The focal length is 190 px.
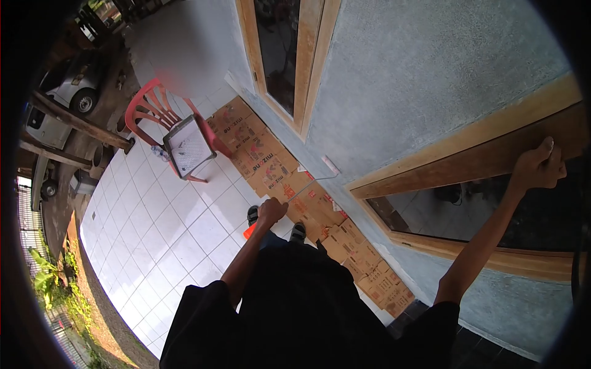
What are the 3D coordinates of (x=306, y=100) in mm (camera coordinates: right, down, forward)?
(4, -348, 695)

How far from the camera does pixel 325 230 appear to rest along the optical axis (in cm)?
152.1

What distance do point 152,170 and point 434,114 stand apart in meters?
2.13

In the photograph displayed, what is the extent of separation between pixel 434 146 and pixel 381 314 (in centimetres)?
180.4

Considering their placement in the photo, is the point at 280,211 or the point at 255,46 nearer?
the point at 280,211

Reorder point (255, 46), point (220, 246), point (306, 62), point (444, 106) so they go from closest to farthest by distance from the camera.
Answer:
point (444, 106), point (306, 62), point (255, 46), point (220, 246)

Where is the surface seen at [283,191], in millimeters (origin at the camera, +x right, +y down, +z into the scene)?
(-181, 19, 1527)

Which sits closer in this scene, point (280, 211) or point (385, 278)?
point (280, 211)

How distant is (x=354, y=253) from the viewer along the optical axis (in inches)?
59.91

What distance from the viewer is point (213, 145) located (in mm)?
1104

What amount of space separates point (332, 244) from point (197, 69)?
2139mm

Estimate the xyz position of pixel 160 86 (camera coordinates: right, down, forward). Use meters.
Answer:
(-0.866, -0.610, 0.750)

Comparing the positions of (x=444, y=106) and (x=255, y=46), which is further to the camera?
(x=255, y=46)

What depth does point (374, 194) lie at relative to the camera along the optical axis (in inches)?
32.28

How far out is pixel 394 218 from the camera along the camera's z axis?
5.293 ft

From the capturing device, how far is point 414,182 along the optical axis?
0.49 meters

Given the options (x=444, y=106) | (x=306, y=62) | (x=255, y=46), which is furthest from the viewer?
(x=255, y=46)

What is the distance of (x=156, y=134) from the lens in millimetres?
1471

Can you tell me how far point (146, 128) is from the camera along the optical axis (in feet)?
4.51

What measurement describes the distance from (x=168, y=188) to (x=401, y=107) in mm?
1886

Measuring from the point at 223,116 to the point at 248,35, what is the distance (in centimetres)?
110.9

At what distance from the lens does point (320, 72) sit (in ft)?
1.60

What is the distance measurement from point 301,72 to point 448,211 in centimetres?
196.3
